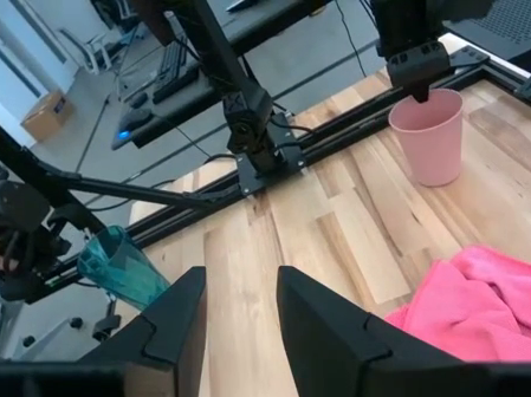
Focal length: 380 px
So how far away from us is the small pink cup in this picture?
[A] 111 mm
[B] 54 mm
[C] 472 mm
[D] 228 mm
[C] 472 mm
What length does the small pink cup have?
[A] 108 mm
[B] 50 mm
[A] 108 mm
